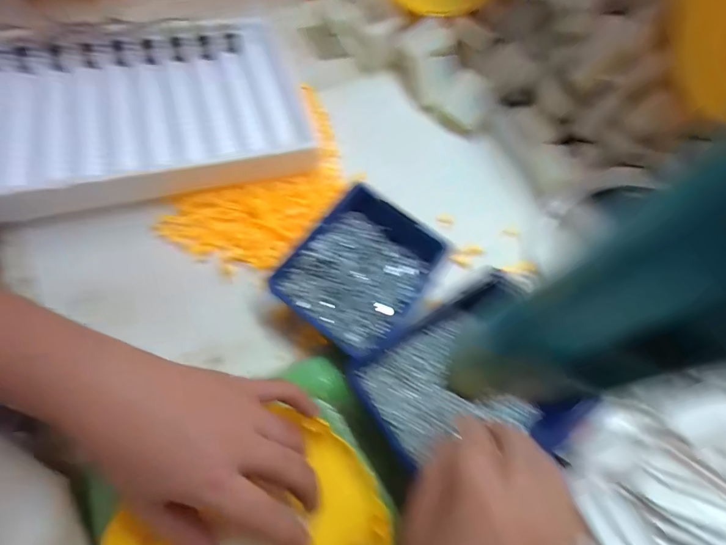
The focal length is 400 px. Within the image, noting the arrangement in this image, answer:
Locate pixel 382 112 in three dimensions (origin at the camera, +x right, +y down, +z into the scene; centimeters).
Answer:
(2.6, -21.6, 54.7)

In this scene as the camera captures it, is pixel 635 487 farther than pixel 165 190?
No

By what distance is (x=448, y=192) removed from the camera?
0.647 metres

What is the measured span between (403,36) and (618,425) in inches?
20.92

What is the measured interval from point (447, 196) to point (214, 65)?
0.386m

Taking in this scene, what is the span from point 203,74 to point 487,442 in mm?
565

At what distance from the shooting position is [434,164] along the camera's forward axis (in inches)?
24.15

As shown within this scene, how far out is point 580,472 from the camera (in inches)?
12.12

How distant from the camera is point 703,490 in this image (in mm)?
299

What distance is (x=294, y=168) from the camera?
1.433ft

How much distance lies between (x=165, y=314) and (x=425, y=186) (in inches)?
16.52

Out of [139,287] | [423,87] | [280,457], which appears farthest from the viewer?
[423,87]

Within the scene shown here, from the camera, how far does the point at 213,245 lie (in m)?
0.408

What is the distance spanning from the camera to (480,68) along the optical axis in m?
0.523

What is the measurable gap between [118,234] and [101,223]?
20 millimetres

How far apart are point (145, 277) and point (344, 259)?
0.630 feet

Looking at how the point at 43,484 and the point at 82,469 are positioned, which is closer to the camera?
the point at 43,484

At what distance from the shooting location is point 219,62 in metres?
0.542

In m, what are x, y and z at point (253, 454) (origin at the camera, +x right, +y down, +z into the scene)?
(-0.068, 0.113, 0.253)

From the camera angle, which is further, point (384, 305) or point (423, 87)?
point (423, 87)

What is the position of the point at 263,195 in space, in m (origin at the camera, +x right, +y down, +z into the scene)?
(-0.107, -0.082, 0.433)

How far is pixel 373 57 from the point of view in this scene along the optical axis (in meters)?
0.593

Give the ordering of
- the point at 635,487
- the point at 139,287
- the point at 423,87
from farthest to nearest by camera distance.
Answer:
the point at 423,87
the point at 139,287
the point at 635,487
